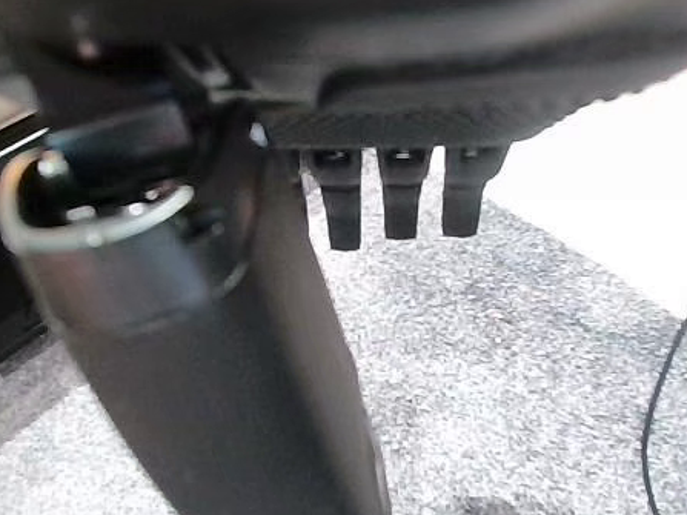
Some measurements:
Query: Now determine: point (378,123) or point (664,357), which is farther from the camera?
Result: Point (664,357).
Query: Now determine: point (471,136) or point (166,514), which is farther from the camera?
Result: Point (166,514).
Query: Now determine: point (243,106) or point (550,472), which is farther from the camera?
Result: Point (550,472).
Query: In the actual world, point (166,514) is how far from point (243,106)?
Result: 0.428 m.
